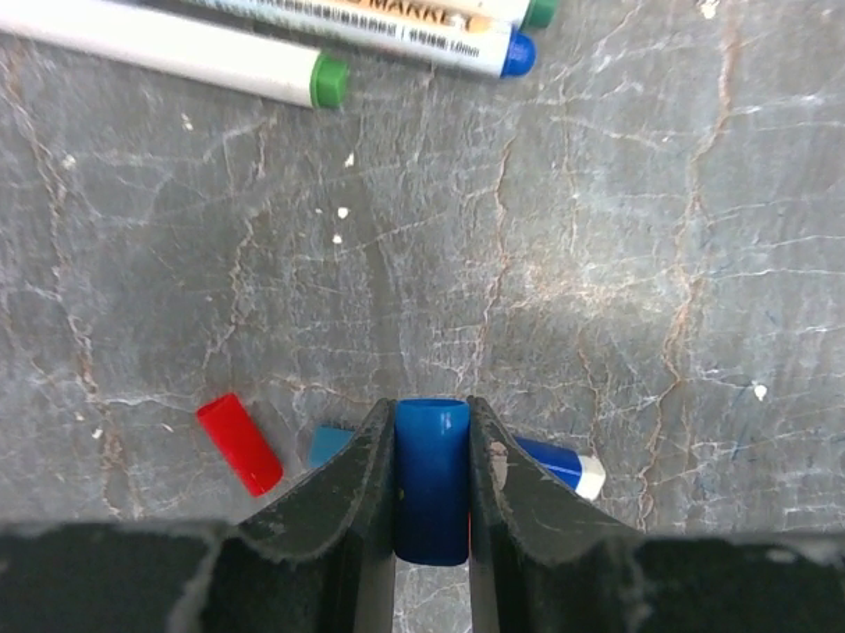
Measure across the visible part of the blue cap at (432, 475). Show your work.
Actual size ≈ 3.3 cm
Edges: (432, 398), (432, 565)
Apparent size = 565 − 398 = 167 px
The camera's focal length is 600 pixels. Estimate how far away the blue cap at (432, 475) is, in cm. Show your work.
Distance from the camera = focal length × actual size / apparent size = 600 × 3.3 / 167 = 11.9 cm
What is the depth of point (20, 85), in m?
0.150
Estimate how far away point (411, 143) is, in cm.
15.5
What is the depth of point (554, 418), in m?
0.181
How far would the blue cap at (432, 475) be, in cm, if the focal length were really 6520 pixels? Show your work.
Distance from the camera = focal length × actual size / apparent size = 6520 × 3.3 / 167 = 128.8 cm
